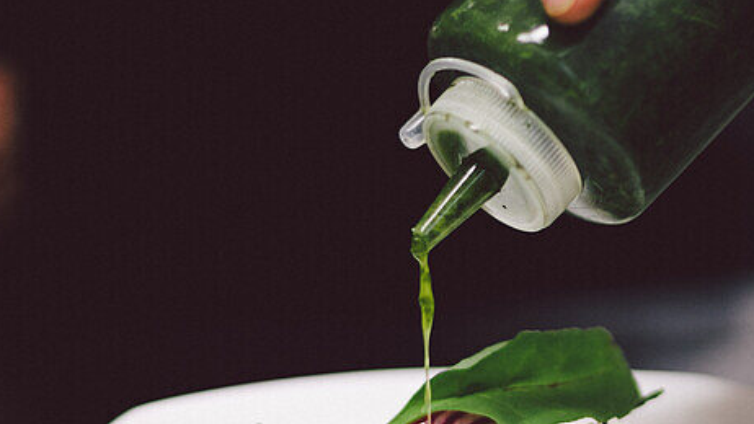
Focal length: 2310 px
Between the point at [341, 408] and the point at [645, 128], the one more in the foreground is the point at [645, 128].
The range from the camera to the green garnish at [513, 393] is 64.1 centimetres.
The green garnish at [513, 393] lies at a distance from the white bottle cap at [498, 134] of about 7.7 centimetres.
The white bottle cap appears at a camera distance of 60.8 centimetres.
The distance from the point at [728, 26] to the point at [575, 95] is 5.2 centimetres.
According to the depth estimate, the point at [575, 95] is 60.1 centimetres from the camera.
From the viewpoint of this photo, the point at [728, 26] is 62.6 centimetres away.
